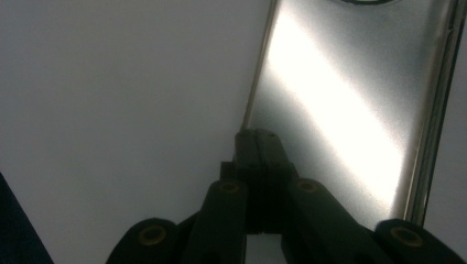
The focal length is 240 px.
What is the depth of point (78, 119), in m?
0.126
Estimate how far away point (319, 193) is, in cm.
6.6
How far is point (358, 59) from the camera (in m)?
0.109
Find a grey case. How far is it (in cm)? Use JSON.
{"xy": [349, 90], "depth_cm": 10.9}
